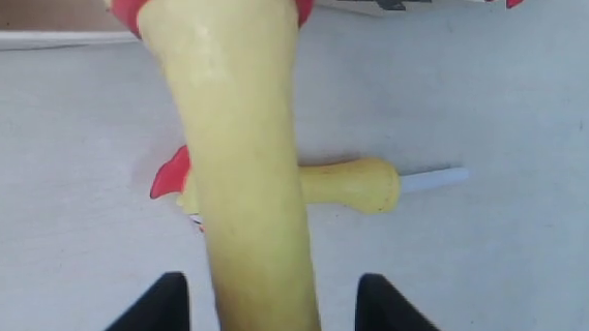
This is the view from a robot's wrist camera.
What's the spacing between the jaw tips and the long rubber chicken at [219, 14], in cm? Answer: Estimated at 6.9 cm.
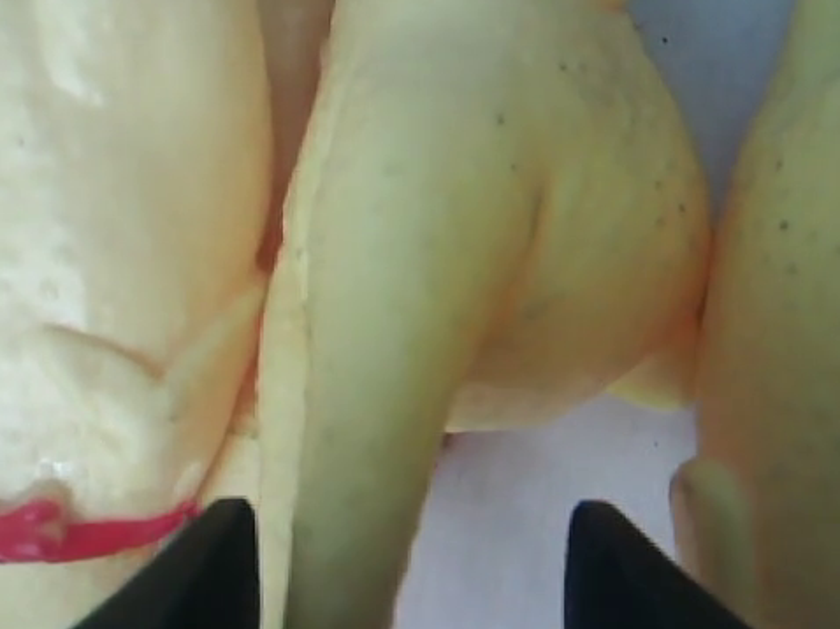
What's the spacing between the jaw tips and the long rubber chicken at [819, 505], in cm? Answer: Estimated at 5.3 cm.
